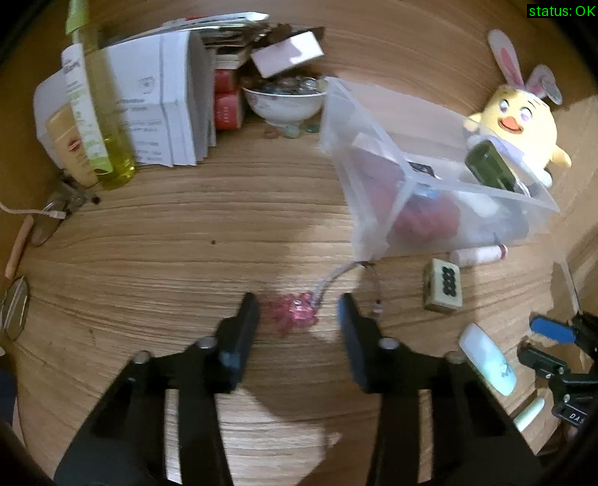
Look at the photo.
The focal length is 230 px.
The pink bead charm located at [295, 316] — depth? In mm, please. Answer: approx. 123mm
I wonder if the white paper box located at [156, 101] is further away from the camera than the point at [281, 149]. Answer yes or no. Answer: no
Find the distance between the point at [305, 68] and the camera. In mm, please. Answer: approx. 229mm
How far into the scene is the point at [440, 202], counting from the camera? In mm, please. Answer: approx. 104mm
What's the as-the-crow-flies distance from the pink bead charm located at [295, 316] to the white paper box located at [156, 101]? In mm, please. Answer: approx. 197mm
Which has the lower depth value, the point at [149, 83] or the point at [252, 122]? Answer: the point at [149, 83]
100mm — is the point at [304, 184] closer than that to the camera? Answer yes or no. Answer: no
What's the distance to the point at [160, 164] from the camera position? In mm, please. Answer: approx. 193mm
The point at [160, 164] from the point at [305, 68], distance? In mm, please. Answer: approx. 207mm
